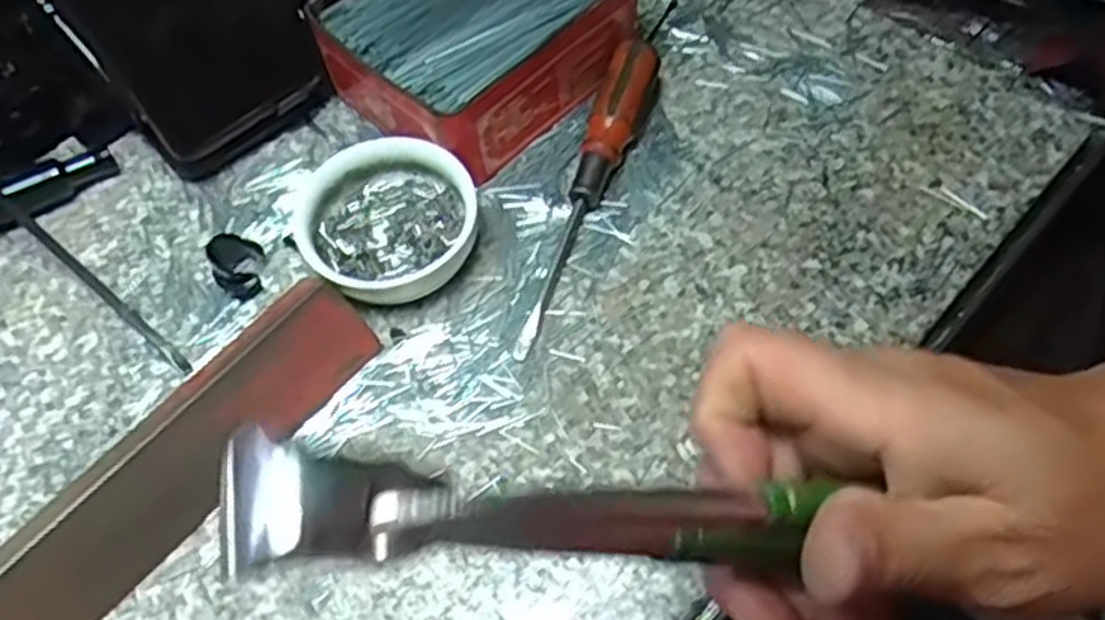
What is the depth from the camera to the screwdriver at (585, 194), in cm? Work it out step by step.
Edge pixels: (648, 42), (514, 359)
Real span parallel to the image plane ≈ 14.3 cm
Span in pixels = √((648 - 514)² + (359 - 42)²) = 344 px
Focal length ≈ 920 px
Depth = focal length · real span / span in pixels = 920 · 14.3 / 344 = 38.2 cm
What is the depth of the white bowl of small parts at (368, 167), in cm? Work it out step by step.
Edge pixels: (291, 218), (479, 218)
Real span parallel to the image plane ≈ 7.7 cm
Span in pixels = 479 - 291 = 188 px
Depth = focal length · real span / span in pixels = 920 · 7.7 / 188 = 37.7 cm
